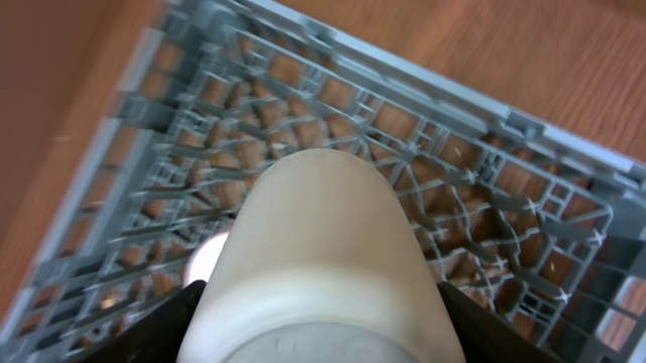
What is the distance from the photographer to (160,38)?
0.32m

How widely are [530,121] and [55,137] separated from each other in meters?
0.55

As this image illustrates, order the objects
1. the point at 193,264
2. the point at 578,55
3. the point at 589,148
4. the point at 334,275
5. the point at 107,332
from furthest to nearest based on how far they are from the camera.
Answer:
1. the point at 107,332
2. the point at 578,55
3. the point at 193,264
4. the point at 589,148
5. the point at 334,275

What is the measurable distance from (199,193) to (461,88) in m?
0.30

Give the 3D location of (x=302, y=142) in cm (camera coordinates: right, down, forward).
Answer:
(-2.0, -4.2, 36.9)

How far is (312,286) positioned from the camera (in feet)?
0.20

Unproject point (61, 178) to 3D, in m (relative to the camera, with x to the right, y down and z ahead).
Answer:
(-0.348, -0.002, 0.436)

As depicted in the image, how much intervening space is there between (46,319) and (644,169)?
0.57 metres

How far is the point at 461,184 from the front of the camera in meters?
0.34

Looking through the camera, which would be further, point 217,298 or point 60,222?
point 60,222

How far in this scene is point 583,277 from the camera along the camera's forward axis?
31.6 centimetres

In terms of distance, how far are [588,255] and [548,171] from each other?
88 mm

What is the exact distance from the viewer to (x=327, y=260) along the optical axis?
6.5cm

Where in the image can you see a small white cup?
(323, 242)

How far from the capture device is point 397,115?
0.35 m

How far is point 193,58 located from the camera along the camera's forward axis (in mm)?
366

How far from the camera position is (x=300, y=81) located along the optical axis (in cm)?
36.6

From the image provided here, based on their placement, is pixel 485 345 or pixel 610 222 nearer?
pixel 485 345

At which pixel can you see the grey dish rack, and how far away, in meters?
[474, 192], 0.341 meters
